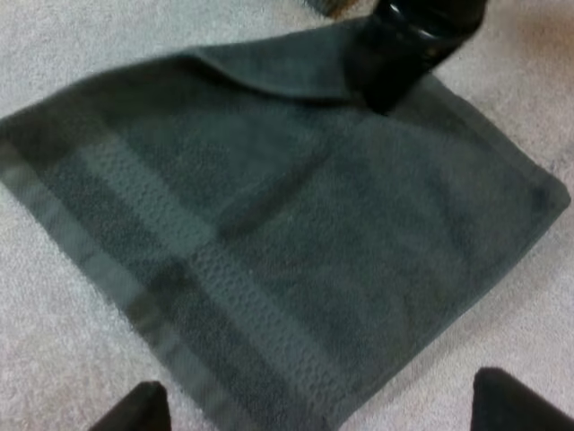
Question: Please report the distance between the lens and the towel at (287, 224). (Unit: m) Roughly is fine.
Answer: around 0.36 m

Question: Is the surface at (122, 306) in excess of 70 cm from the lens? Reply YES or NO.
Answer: NO

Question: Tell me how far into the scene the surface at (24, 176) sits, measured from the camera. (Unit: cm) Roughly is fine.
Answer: around 35 cm

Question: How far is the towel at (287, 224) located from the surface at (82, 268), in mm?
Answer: around 129 mm

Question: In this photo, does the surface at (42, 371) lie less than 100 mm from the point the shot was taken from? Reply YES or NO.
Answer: NO

